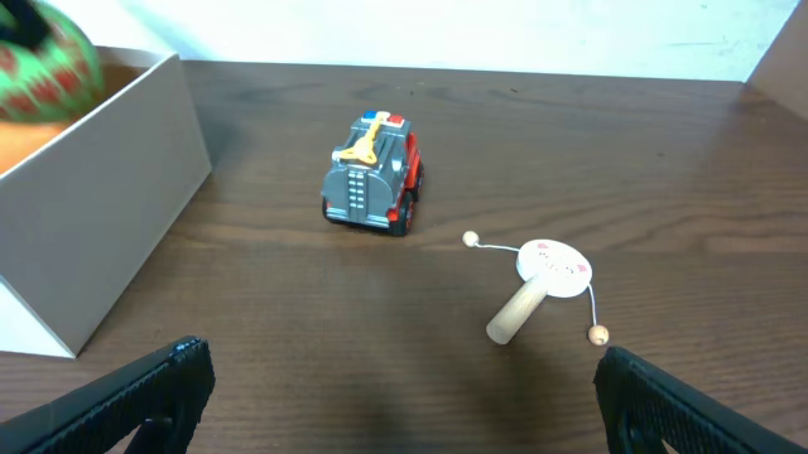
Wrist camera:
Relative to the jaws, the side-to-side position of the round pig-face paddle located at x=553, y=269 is 10.1 cm to the right.
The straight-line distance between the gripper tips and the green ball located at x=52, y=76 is 26.5 cm.
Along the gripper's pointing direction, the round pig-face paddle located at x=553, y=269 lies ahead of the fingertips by 16.4 cm.
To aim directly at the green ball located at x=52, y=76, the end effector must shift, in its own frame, up.
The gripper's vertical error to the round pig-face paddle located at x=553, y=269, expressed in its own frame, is 6.8 cm down.
